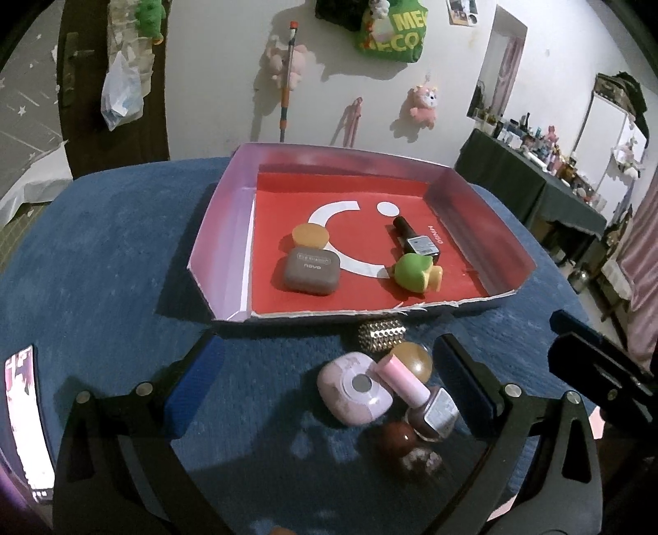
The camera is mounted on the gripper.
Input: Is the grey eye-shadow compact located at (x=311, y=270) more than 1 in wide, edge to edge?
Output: Yes.
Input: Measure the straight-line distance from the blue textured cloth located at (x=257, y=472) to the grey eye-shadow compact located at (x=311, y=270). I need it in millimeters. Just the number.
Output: 164
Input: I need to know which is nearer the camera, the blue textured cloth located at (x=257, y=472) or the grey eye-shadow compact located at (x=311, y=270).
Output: blue textured cloth
